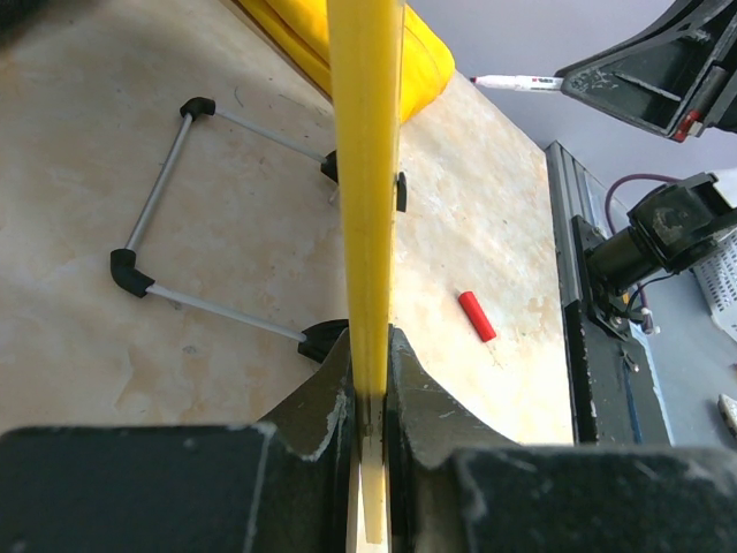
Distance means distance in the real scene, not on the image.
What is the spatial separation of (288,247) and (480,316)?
6.55 inches

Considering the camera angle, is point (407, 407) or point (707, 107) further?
point (707, 107)

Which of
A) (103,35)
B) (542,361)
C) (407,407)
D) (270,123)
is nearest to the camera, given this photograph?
(407,407)

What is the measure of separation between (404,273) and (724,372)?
25.15 inches

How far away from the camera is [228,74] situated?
1.212 ft

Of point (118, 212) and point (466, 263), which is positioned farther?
point (466, 263)

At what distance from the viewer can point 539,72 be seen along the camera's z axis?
2.506ft

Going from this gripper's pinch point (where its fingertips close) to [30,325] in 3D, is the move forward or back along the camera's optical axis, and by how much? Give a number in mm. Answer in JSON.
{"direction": "forward", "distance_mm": 49}

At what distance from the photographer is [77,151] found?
0.255 metres

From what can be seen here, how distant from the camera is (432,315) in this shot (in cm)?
36.8

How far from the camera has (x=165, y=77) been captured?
325mm

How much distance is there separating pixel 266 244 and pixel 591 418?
315mm

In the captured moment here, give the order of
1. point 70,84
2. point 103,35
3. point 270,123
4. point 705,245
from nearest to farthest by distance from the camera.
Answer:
point 70,84 < point 103,35 < point 270,123 < point 705,245

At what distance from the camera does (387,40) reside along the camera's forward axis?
0.050 metres

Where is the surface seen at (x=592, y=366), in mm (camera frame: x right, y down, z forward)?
(214, 86, 471)

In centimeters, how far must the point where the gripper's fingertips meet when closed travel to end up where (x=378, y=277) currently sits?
7.6

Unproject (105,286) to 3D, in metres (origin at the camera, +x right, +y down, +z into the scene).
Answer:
(-0.120, 0.004, 0.226)

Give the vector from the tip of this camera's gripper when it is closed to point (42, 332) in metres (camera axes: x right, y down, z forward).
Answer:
(-0.133, 0.003, 0.051)

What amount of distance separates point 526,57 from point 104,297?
2.390 ft

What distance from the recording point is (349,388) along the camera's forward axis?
0.105m

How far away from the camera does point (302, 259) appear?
1.029 feet

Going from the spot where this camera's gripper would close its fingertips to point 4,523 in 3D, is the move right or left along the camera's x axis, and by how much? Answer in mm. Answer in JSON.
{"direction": "left", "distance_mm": 23}

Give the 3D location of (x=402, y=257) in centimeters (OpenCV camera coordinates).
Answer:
(2.6, -1.5, 38.3)

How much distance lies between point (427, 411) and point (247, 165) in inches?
10.75

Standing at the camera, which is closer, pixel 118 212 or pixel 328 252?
pixel 118 212

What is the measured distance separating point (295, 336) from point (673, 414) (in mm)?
473

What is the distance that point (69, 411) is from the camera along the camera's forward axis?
7.51 inches
